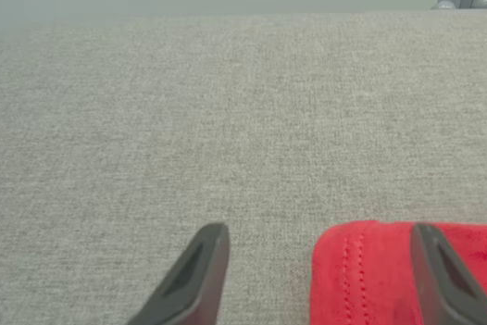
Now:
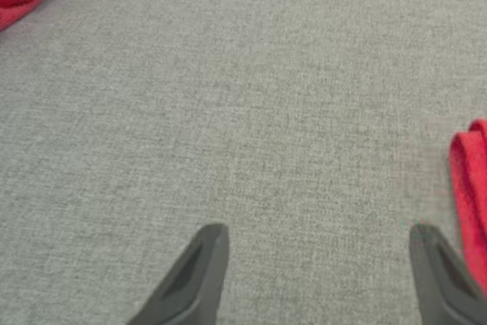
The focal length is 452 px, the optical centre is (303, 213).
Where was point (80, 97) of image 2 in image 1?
out of view
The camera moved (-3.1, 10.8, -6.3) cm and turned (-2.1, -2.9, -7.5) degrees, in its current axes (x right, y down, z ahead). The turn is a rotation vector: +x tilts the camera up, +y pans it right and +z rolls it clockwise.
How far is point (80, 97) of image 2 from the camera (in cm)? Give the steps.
Same point in image 1: out of view, so can't triangulate
Depth: about 18.1 cm
